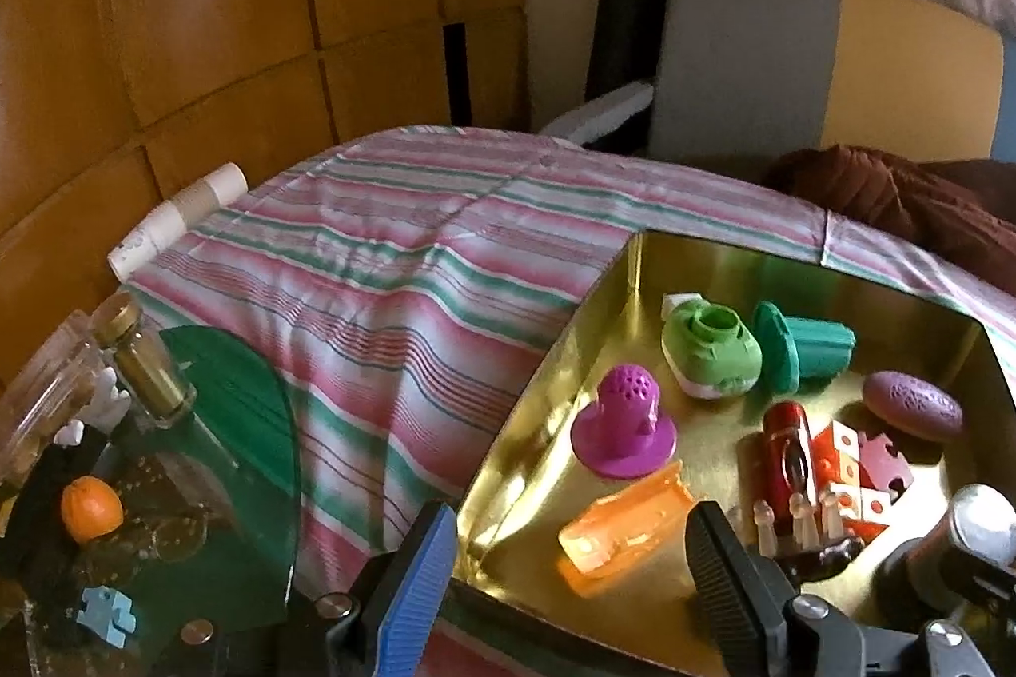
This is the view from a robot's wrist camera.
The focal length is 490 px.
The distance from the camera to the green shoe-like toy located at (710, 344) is 26.1 centimetres.
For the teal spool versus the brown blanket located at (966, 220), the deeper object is the brown blanket.
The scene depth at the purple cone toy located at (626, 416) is 23.3 centimetres.
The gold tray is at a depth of 24.3 centimetres.
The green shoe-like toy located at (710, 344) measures 5.7 centimetres across.
